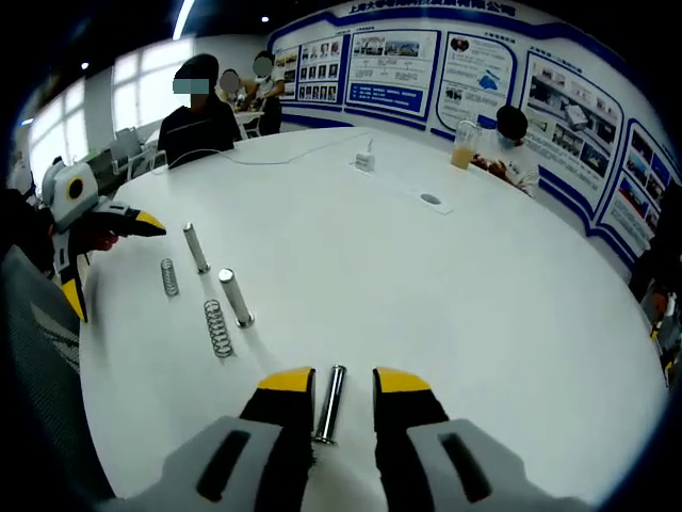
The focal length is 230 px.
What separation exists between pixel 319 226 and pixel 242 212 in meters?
0.122

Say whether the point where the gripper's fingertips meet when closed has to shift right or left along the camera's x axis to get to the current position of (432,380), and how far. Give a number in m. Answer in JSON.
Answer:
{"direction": "right", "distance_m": 0.065}

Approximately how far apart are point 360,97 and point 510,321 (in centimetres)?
278.2

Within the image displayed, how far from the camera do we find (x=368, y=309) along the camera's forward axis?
0.656 feet

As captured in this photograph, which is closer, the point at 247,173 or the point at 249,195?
the point at 249,195

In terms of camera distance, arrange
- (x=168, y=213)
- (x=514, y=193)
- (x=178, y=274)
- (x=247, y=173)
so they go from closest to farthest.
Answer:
(x=178, y=274)
(x=168, y=213)
(x=247, y=173)
(x=514, y=193)

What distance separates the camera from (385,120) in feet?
6.822

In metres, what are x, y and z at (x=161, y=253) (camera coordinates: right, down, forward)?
(-0.242, -0.014, 0.225)

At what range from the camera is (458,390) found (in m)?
0.144

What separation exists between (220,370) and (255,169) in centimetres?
43.5

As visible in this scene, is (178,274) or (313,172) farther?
(313,172)

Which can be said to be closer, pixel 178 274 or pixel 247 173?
pixel 178 274

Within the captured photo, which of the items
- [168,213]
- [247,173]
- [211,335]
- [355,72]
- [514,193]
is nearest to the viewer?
[211,335]

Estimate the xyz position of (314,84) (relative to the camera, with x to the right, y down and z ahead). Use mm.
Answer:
(-426, -2578, 2464)

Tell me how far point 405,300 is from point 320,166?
374 mm

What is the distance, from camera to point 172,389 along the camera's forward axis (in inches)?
4.60

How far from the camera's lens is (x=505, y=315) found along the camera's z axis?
0.204 metres

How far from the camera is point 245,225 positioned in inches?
11.03

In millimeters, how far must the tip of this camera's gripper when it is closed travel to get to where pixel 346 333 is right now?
55

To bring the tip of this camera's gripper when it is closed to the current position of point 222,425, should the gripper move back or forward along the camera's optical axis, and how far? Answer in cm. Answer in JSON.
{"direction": "back", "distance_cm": 7.5}

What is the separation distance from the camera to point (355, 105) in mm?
2232

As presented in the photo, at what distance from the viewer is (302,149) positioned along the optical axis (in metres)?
0.571

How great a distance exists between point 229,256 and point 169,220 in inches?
6.79

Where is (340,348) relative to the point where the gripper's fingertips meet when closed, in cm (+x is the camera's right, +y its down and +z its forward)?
(-0.7, 0.5, 4.4)

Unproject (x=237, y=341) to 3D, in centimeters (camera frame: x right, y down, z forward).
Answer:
(-8.8, 6.4, 16.1)

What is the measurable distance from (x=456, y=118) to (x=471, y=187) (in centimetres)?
163.3

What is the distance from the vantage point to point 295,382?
8.8 cm
